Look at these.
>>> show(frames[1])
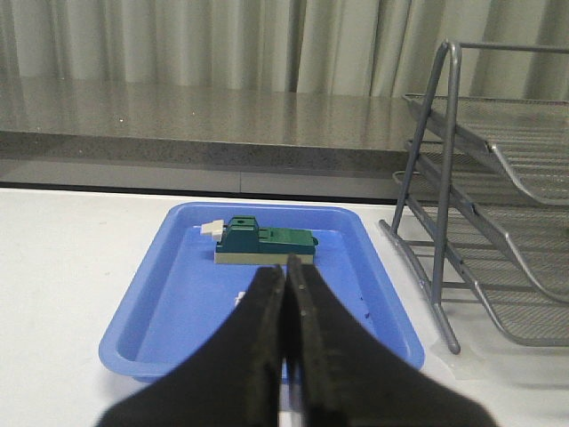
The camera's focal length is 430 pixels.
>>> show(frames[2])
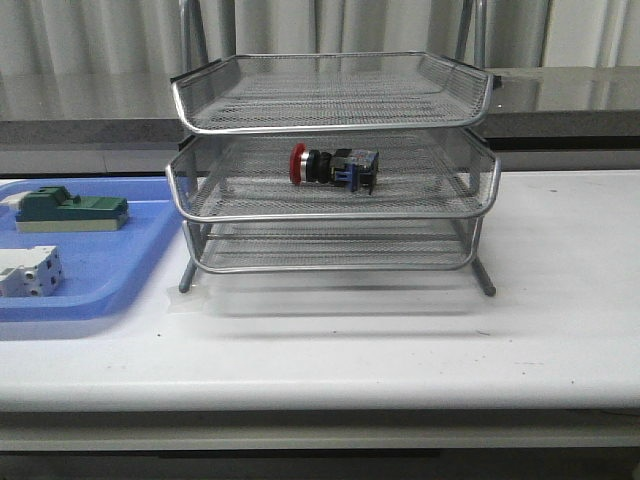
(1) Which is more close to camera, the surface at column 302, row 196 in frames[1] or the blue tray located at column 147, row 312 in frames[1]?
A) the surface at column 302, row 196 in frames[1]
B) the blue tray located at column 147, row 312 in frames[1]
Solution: B) the blue tray located at column 147, row 312 in frames[1]
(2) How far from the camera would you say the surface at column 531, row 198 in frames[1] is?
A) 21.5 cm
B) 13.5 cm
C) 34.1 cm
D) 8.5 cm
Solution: C) 34.1 cm
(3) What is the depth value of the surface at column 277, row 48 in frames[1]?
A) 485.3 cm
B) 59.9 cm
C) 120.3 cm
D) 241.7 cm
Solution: C) 120.3 cm
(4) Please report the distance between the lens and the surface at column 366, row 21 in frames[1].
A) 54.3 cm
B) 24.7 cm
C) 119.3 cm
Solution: C) 119.3 cm
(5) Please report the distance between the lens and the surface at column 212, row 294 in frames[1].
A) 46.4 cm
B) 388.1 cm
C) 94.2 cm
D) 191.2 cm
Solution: A) 46.4 cm
